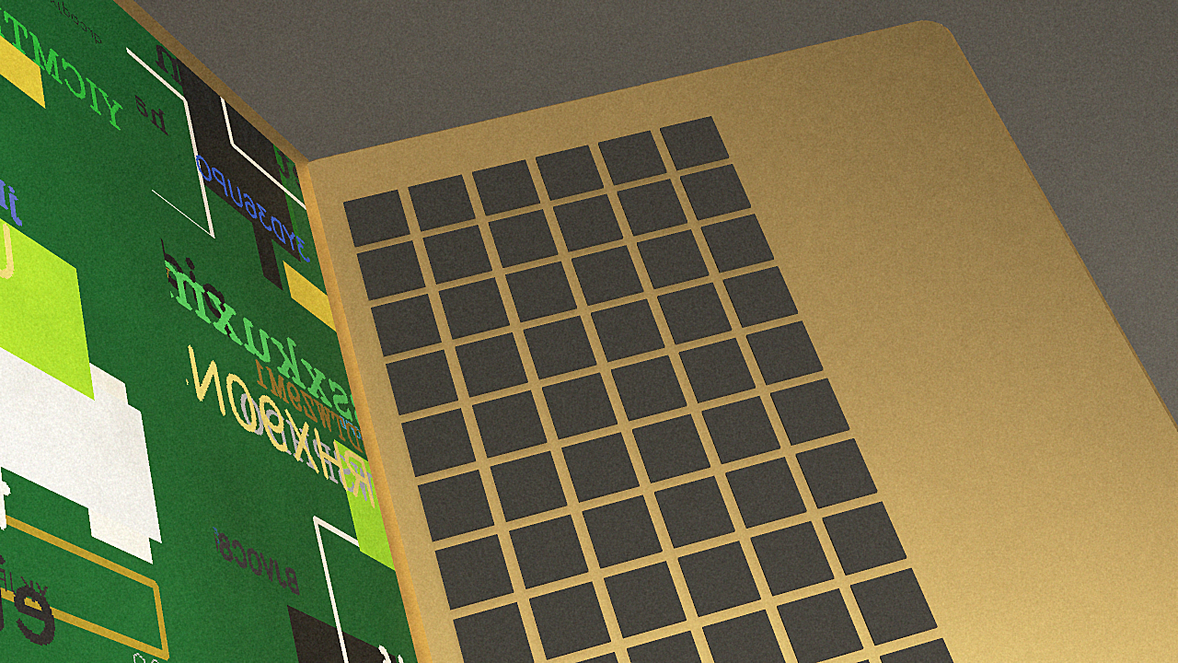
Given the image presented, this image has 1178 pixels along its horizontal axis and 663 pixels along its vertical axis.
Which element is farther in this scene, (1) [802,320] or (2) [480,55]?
(2) [480,55]

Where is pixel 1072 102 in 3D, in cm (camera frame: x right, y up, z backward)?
(14.9, 7.0, -48.7)

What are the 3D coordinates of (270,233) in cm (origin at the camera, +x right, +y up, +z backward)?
(-8.2, 2.5, -40.8)

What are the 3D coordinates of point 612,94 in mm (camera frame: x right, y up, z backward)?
(7, 71, -475)

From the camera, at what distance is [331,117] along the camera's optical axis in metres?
0.488

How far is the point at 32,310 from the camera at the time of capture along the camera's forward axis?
28.5cm

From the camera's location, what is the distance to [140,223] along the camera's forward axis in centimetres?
34.2

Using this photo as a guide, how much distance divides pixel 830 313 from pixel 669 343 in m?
0.045

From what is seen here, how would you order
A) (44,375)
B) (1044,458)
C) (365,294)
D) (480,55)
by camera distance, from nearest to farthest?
(44,375), (1044,458), (365,294), (480,55)

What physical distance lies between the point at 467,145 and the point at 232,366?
137 mm

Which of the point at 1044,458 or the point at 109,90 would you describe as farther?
the point at 1044,458

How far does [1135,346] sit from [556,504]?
16.9 centimetres

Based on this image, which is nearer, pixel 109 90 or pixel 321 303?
pixel 109 90

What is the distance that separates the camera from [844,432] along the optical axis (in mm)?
411

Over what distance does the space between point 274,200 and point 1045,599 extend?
222 mm

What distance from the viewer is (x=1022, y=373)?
0.420 m

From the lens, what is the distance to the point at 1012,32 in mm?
504

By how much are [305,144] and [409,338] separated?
0.089 m

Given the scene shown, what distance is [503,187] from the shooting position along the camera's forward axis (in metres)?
0.455

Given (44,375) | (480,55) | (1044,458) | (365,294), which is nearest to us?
(44,375)

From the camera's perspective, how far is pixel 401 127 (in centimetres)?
48.5

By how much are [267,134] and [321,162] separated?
0.024 m

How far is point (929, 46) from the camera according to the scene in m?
0.485
